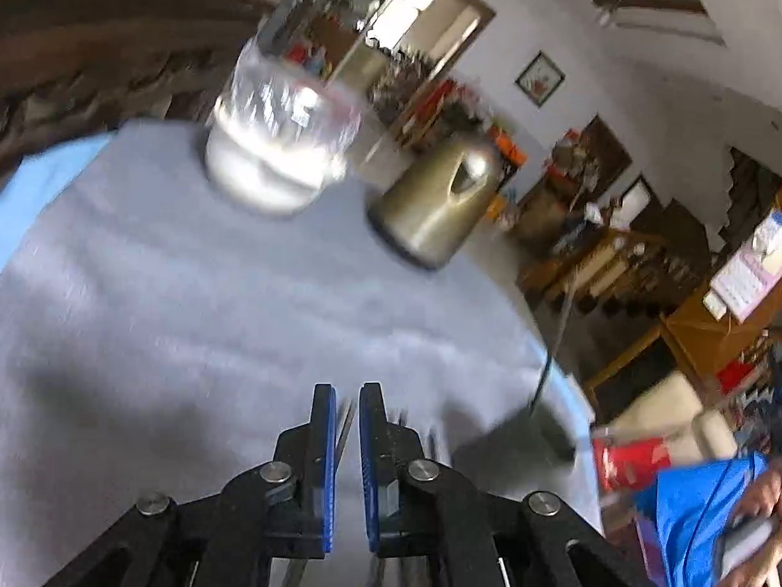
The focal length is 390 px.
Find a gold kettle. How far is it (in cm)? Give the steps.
Pixel: (440, 196)
Endpoints: (411, 164), (473, 226)
Size in the image = √((473 - 411)² + (226 - 164)²) = 88 px
Real size ≈ 13.4 cm
Distance from the camera = focal length × real size / size in the image = 390 × 13.4 / 88 = 59.4 cm
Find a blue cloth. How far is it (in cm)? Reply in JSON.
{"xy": [43, 176], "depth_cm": 26.6}
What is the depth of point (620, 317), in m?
2.887
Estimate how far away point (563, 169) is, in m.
4.362
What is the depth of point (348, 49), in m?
3.851
